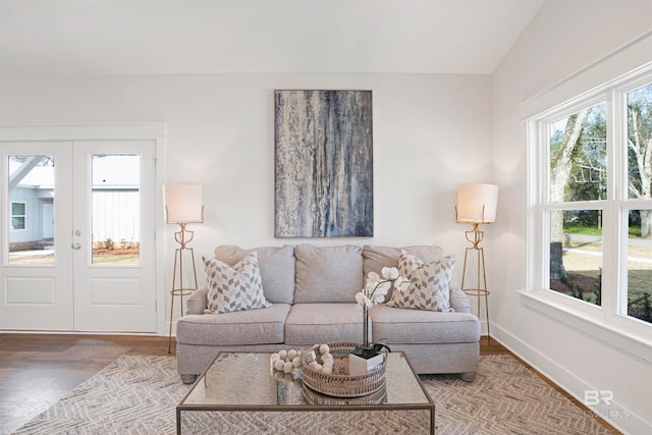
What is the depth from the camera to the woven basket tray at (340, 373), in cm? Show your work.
Edges: (301, 362), (385, 376)
True size across the line of sight ≈ 39.4 cm
Size in pixels = √((385 − 301)² + (376 − 362)²) = 85 px
Focal length ≈ 370 px
Depth = focal length × true size ÷ size in pixels = 370 × 39.4 ÷ 85 = 171.5 cm
